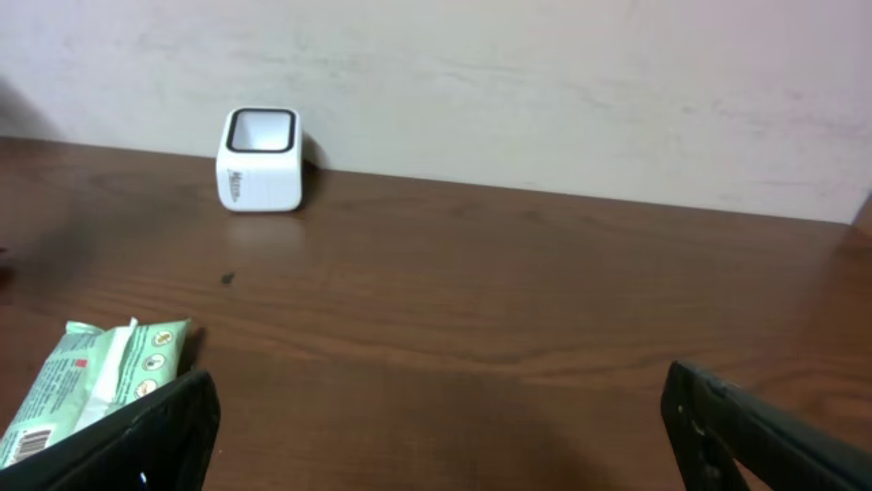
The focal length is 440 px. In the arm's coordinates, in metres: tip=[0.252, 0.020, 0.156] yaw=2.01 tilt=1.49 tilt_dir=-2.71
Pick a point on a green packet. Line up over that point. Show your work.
Green packet: pixel (111, 366)
Where the gripper would land: below the picture
Error right in the picture ≈ -0.187 m
Error up in the picture ≈ 0.127 m
Picture right, in the arm's axes = (cos(yaw), sin(yaw)) = (cos(2.01), sin(2.01)) = (-0.425, 0.905)
Picture up, in the arm's axes = (-sin(yaw), cos(yaw)) = (-0.905, -0.425)
Move = error right × picture right + error up × picture up = -0.187 × (-0.425, 0.905) + 0.127 × (-0.905, -0.425) = (-0.035, -0.223) m
Goal = tip + move = (0.252, 0.020) + (-0.035, -0.223) = (0.217, -0.203) m
Distance to move = √((-0.035)² + (-0.223)²) = 0.226 m
Already lined up (within 0.02 m)? 0.226 ≥ 0.02, so no
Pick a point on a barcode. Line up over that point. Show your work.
Barcode: pixel (34, 441)
Where the gripper would land: below the picture
Error right in the picture ≈ -0.197 m
Error up in the picture ≈ 0.081 m
Picture right, in the arm's axes = (cos(yaw), sin(yaw)) = (cos(2.01), sin(2.01)) = (-0.425, 0.905)
Picture up, in the arm's axes = (-sin(yaw), cos(yaw)) = (-0.905, -0.425)
Move = error right × picture right + error up × picture up = -0.197 × (-0.425, 0.905) + 0.081 × (-0.905, -0.425) = (0.010, -0.213) m
Goal = tip + move = (0.252, 0.020) + (0.010, -0.213) = (0.262, -0.193) m
Distance to move = √(0.010² + (-0.213)²) = 0.213 m
Already lined up (within 0.02 m)? 0.213 ≥ 0.02, so no
